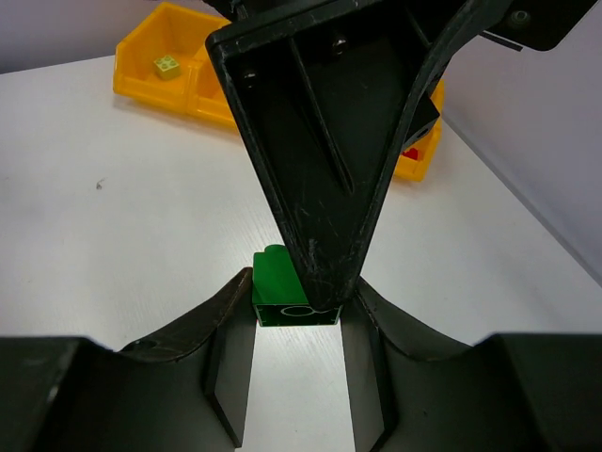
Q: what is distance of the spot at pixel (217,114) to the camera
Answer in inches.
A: 21
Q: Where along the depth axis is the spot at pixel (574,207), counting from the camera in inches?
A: 21
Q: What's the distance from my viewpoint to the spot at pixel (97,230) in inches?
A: 18
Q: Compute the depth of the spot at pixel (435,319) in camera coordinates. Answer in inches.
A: 17
